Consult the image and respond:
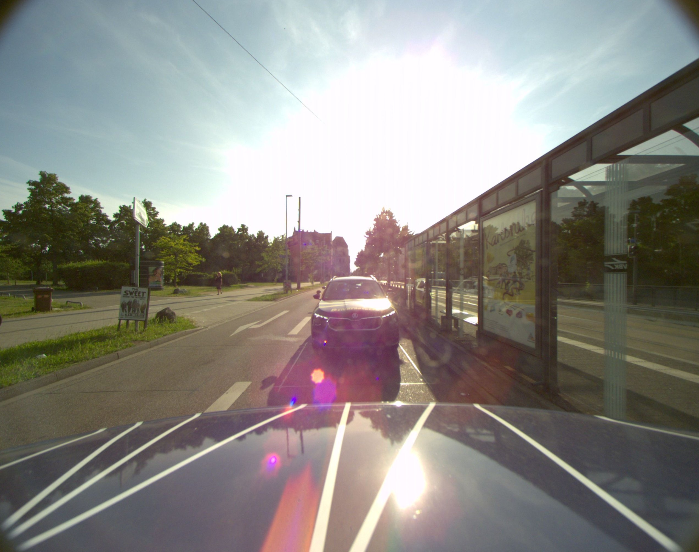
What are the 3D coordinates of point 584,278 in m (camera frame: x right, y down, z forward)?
(21.43, 0.24, 22.79)

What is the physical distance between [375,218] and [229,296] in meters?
12.3

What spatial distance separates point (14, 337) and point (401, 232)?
1649 cm

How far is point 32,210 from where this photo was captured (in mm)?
29074

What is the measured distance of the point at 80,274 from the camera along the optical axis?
72.8 ft

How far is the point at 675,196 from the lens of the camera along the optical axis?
117 inches

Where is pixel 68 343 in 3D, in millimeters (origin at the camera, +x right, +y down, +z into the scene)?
(-6369, 1531, 5642)

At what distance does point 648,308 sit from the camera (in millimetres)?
11660

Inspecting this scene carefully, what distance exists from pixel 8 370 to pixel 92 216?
43.1 meters

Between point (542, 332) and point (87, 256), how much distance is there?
154 feet

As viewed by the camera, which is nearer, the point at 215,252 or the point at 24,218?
the point at 24,218

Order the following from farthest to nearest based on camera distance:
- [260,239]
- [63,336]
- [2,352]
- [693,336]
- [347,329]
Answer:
[260,239] → [693,336] → [63,336] → [2,352] → [347,329]

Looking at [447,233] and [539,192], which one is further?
[447,233]

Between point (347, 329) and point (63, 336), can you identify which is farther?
point (63, 336)

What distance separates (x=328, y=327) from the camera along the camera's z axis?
4.46 m

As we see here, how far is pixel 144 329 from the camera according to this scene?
7.21m

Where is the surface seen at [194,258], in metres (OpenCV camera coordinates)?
(-17.76, -1.96, 28.52)

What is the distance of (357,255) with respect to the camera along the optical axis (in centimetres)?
3578

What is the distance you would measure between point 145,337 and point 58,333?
268 centimetres

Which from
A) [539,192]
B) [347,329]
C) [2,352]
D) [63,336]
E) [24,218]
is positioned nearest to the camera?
[539,192]

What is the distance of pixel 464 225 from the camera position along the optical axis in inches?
178

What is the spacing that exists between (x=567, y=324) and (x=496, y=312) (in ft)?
26.6

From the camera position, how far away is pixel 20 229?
2717 cm
